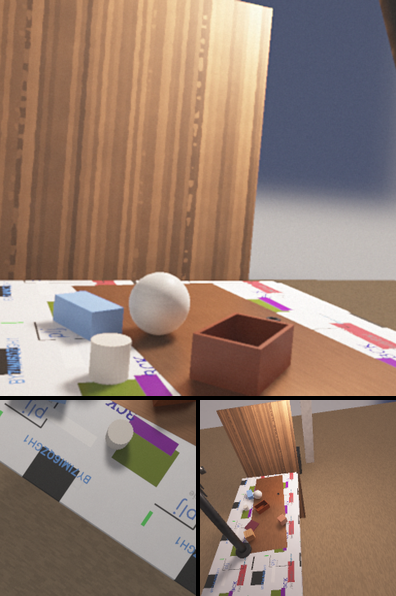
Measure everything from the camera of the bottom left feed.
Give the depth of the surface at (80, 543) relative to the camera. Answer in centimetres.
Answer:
around 122.9 cm
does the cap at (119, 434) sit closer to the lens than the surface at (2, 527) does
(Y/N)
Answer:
Y
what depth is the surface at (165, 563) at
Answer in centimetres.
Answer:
around 36.8 cm
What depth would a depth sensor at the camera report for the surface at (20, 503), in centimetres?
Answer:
around 121.4 cm
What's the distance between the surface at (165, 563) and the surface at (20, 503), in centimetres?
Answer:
around 97.3 cm
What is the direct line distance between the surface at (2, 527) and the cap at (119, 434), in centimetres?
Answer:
around 102.6 cm
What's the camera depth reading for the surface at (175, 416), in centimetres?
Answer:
around 37.6 cm
